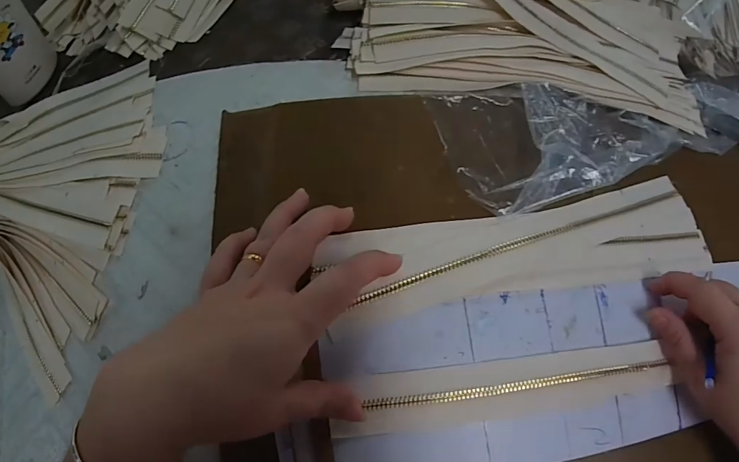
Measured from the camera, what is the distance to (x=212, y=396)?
16.3 centimetres

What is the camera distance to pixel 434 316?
24.7cm

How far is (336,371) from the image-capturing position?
0.24 m

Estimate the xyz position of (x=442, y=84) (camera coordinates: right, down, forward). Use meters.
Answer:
(0.050, -0.112, 0.316)

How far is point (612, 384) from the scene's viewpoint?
22.9cm

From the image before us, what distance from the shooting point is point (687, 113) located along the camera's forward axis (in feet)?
0.97

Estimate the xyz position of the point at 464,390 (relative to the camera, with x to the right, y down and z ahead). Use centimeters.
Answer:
(5.2, 9.0, 23.1)

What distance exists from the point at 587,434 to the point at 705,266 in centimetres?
15.8

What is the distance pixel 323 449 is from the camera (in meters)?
0.22

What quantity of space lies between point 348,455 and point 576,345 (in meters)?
0.15

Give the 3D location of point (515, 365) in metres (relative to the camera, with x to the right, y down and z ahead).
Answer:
(0.084, 0.077, 0.236)

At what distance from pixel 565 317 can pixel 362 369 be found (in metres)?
0.13

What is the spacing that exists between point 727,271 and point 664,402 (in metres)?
0.12

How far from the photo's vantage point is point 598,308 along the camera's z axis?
248 millimetres

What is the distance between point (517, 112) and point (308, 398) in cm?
23.9

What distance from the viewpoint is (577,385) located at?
22.9cm

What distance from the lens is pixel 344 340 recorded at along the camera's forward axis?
0.794ft

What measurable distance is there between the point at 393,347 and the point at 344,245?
2.61 inches
